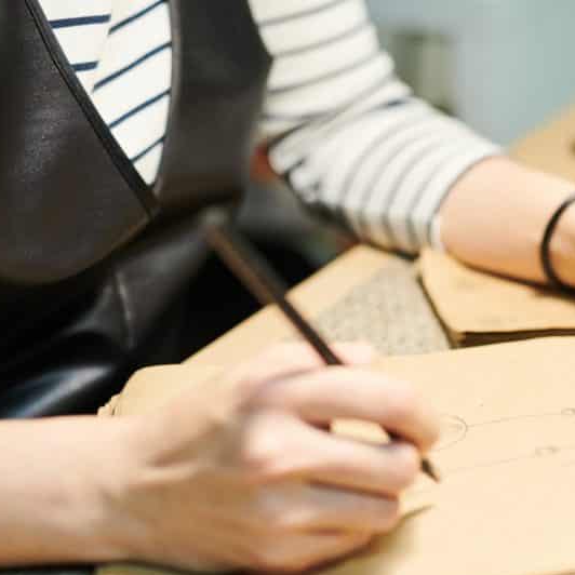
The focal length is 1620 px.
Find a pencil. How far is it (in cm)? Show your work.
Position in the image: (271, 291)
Opposite edges: (205, 214), (438, 479)
Size in the image = sqrt((438 - 205)**2 + (479 - 214)**2) = 353 px
Physical size ~ 11.7 cm
Distance from the camera = focal length * physical size / size in the image = 1620 * 11.7 / 353 = 53.7 cm
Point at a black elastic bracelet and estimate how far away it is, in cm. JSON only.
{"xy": [553, 226], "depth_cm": 74.8}
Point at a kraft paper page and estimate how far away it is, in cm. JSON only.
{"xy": [498, 509], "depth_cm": 58.5}
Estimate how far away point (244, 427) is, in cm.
53.6
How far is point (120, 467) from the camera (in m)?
0.560
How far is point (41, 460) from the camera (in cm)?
56.7
